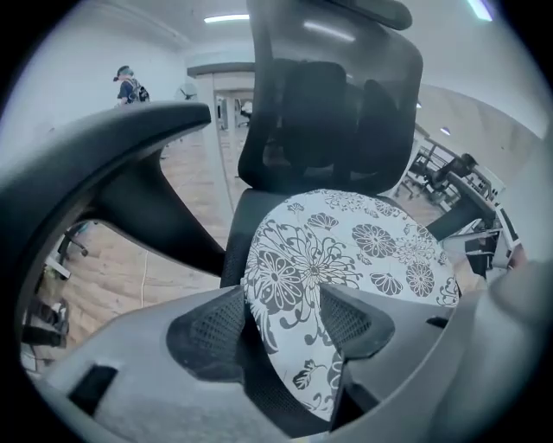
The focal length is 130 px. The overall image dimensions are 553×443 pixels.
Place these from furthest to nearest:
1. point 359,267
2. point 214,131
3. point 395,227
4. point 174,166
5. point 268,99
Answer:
1. point 174,166
2. point 214,131
3. point 395,227
4. point 268,99
5. point 359,267

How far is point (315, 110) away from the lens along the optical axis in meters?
0.202

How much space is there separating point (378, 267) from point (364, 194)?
0.259m

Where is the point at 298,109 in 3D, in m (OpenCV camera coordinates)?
(0.038, -0.211, 0.200)

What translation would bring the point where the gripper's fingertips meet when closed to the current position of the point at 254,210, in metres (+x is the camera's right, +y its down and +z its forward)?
(-0.055, -0.075, 0.145)

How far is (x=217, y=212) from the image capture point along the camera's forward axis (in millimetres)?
802

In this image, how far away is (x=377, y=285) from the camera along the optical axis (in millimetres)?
134

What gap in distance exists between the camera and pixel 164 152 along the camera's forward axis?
1.530 m

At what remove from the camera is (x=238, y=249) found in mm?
193

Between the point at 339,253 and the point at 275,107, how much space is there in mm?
267

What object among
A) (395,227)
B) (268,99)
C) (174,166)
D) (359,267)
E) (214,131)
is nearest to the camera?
(359,267)

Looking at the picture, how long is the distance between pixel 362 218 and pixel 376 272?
5.45 inches

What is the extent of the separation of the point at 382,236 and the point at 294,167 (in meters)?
0.240

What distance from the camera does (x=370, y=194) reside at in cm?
34.4

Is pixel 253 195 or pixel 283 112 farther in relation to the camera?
pixel 253 195

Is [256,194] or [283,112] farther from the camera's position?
[256,194]

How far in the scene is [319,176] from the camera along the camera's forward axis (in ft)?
0.968

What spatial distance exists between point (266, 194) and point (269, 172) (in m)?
0.050

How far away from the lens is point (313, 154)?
0.258 meters

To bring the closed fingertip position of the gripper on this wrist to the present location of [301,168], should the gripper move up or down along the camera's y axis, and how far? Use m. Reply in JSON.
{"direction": "up", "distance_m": 0.173}

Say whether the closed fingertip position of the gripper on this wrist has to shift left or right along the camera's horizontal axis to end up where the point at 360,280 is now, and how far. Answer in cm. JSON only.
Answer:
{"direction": "right", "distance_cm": 9.3}

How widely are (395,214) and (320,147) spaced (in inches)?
9.33

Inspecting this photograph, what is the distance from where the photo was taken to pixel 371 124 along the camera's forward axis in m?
0.217

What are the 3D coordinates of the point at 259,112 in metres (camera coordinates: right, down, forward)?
(-0.034, -0.199, 0.198)

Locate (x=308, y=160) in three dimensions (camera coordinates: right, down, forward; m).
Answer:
(0.065, -0.133, 0.267)

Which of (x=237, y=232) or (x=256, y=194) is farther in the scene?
(x=256, y=194)

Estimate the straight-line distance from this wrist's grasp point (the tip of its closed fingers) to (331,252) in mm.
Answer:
82
